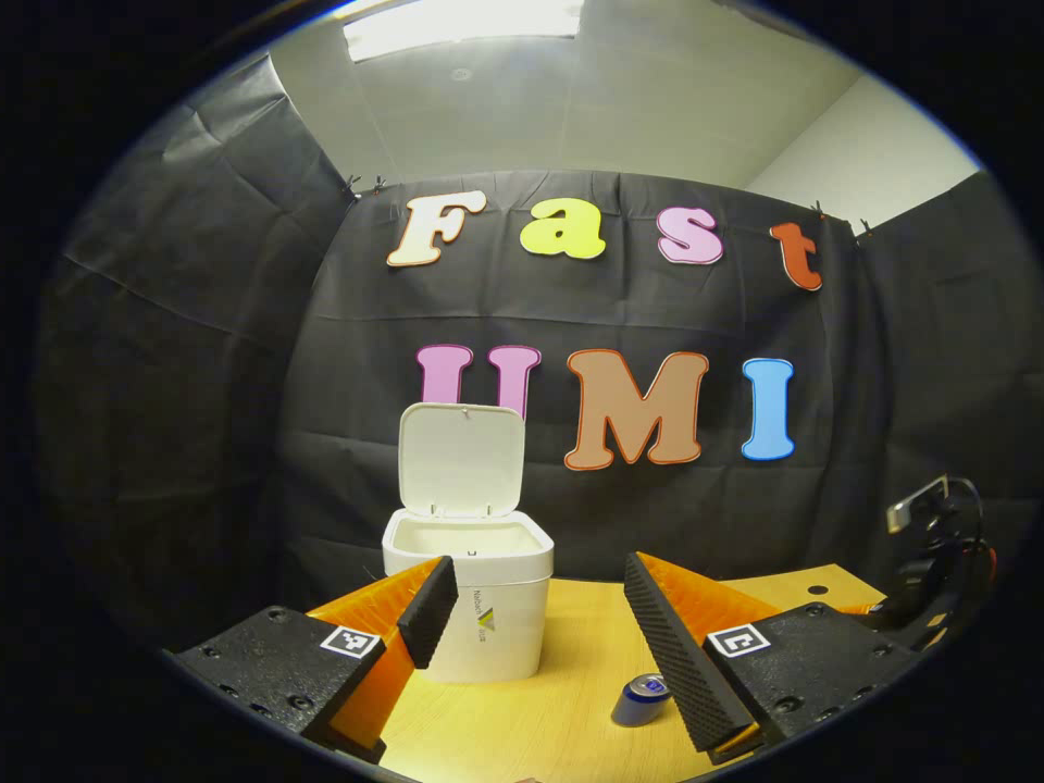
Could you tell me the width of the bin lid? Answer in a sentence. Side to side, the width of the bin lid is about 190 mm.
